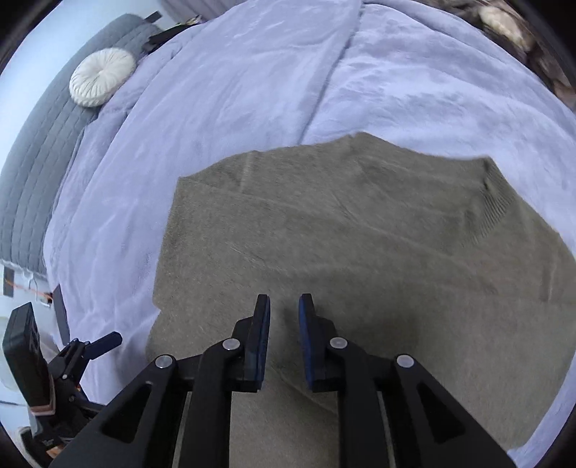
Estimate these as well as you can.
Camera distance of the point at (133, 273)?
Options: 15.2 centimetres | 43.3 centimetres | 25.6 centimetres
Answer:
25.6 centimetres
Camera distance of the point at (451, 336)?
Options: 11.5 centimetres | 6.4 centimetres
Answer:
11.5 centimetres
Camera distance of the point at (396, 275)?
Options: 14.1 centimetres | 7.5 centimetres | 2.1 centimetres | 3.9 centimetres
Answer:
14.1 centimetres
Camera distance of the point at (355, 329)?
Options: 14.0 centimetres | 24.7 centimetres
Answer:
14.0 centimetres
